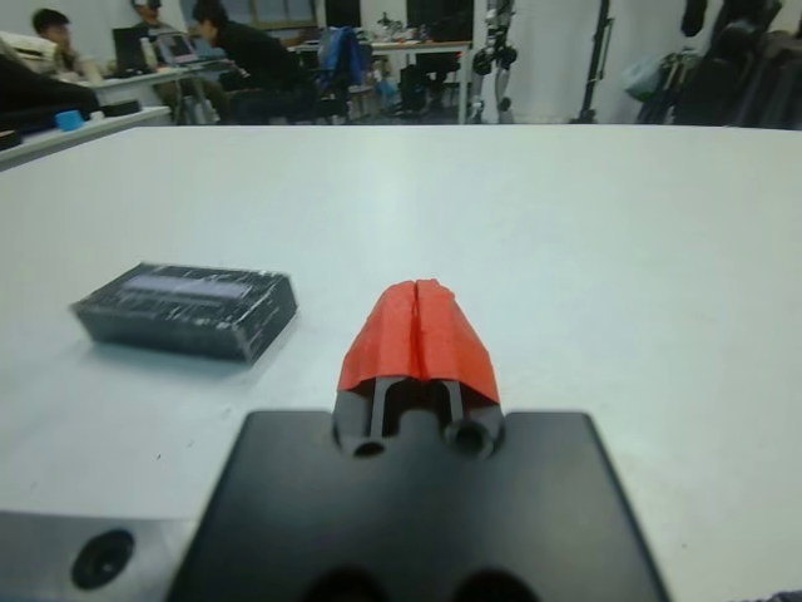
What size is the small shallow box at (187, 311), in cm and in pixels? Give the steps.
True span ≈ 12.1 cm
Edge pixels: (77, 303), (289, 319)
Apparent span = √((289 - 77)² + (319 - 303)²) = 213 px
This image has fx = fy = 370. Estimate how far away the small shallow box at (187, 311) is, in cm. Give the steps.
Depth = focal length · true span / apparent span = 370 · 12.1 / 213 = 21.0 cm
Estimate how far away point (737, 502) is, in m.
0.132
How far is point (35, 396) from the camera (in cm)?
19.0
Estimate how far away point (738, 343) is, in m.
0.199
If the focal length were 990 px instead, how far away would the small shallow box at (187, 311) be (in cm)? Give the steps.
Depth = focal length · true span / apparent span = 990 · 12.1 / 213 = 56.2 cm
